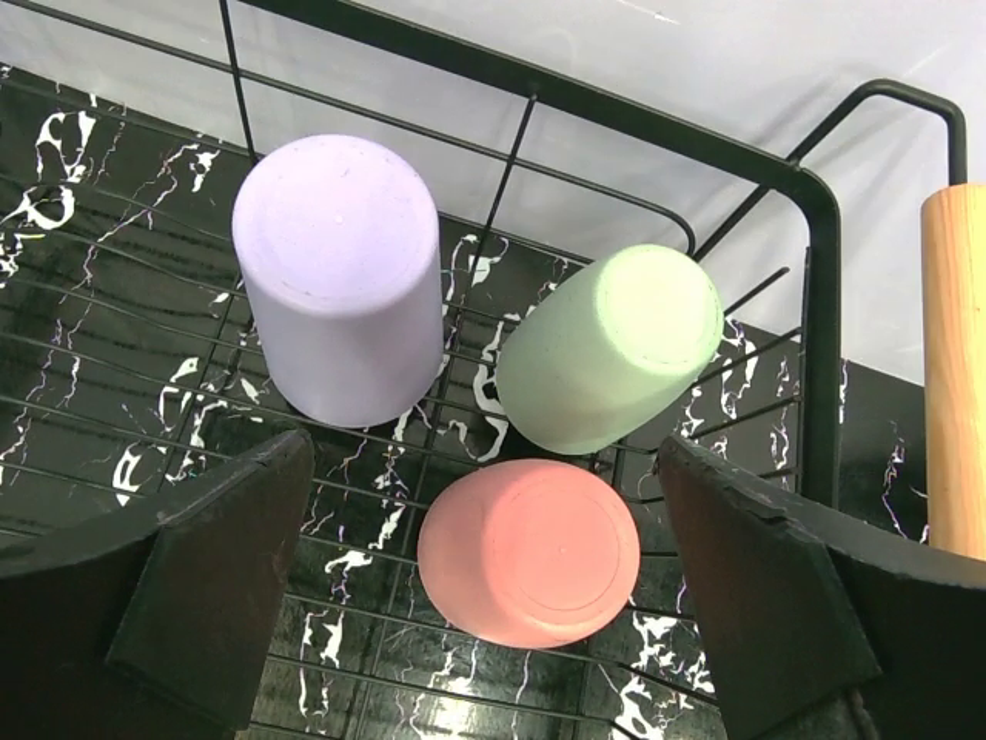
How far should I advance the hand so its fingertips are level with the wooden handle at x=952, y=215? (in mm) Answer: 65 mm
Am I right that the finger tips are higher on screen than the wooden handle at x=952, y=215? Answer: no
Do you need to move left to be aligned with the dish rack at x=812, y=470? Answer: no
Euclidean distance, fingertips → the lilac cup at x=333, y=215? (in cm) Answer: 8.6 cm
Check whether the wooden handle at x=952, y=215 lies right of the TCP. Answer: yes
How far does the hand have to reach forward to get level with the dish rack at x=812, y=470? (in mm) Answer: 20 mm
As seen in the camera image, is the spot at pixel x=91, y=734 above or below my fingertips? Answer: below
